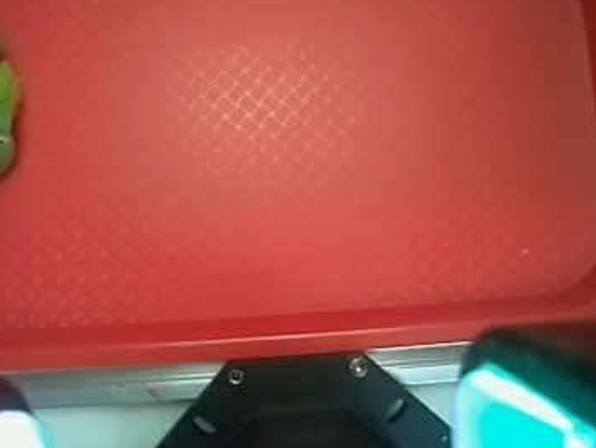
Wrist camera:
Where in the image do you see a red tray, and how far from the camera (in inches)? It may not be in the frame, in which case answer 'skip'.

(x=304, y=105), 11.3 in

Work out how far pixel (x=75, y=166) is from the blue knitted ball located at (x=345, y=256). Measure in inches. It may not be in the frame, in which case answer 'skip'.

skip

